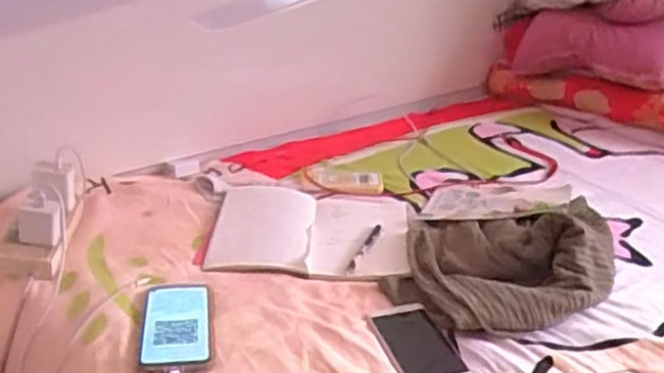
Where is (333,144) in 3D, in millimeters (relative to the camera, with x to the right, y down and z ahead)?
(3, -75, 1278)

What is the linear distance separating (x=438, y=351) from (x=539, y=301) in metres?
0.152

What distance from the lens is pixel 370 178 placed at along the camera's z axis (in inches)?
44.60

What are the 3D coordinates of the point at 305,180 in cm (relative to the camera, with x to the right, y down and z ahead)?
(-4.1, -1.0, 112.6)

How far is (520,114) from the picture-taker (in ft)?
4.707

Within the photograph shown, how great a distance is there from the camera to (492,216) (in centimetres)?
100.5

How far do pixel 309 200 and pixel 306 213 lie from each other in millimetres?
40

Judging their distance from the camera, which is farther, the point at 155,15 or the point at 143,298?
the point at 155,15

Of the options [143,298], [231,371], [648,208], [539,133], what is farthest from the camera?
[539,133]

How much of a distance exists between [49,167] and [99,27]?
0.258 metres

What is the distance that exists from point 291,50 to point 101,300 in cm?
65.8

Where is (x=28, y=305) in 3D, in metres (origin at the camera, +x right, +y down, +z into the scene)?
(-0.357, 0.139, 0.838)

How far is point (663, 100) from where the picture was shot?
129.2 centimetres

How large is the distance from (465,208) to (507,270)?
18.3 cm

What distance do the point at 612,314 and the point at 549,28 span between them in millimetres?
744

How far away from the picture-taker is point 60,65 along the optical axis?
42.58 inches

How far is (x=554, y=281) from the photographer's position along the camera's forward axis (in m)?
0.844

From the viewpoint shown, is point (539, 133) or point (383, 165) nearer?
point (383, 165)

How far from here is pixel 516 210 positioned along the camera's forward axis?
3.253 feet

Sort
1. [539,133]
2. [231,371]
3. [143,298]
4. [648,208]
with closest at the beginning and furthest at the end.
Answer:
[231,371], [143,298], [648,208], [539,133]

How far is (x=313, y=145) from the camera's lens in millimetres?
1259

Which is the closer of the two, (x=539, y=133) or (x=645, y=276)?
(x=645, y=276)

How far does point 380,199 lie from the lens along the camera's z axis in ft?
3.593
